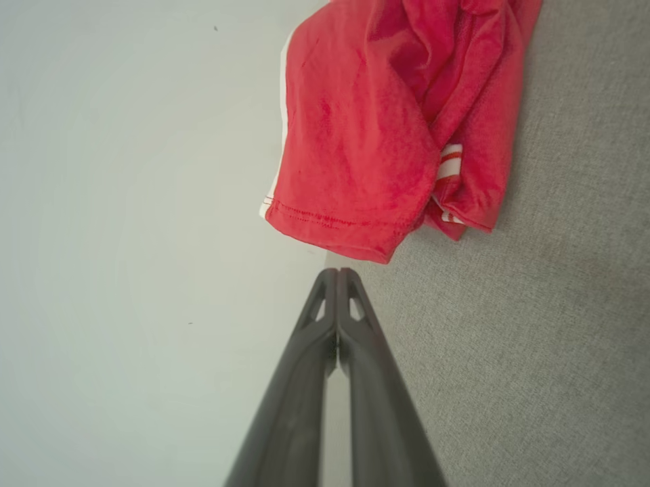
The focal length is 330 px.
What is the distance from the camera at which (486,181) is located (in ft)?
0.461

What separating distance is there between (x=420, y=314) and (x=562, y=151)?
110 millimetres

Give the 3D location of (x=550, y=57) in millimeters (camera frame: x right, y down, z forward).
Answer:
(90, -74, 124)

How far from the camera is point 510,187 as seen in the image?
0.460 feet

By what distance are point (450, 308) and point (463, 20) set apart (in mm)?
136

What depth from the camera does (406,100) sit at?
14.0cm

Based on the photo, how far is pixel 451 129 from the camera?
14.2 centimetres

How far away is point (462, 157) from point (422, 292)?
0.082 metres

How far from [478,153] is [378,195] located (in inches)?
1.89

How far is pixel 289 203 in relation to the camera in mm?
187

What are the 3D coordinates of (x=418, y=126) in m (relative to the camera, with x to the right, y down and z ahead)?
(0.041, -0.051, 0.142)

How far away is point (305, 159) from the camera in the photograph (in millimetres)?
181

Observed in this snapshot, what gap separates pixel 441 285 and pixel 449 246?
0.022 m

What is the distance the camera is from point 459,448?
6.39 inches

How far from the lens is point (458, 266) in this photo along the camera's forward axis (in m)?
0.167

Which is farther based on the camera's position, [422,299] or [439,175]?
[422,299]

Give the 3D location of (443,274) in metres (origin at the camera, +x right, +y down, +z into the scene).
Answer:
(0.064, 0.017, 0.177)

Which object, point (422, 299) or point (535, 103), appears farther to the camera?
point (422, 299)

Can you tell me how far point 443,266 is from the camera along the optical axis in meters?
0.177

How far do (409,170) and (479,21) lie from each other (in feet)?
0.223

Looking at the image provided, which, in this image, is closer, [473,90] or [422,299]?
[473,90]
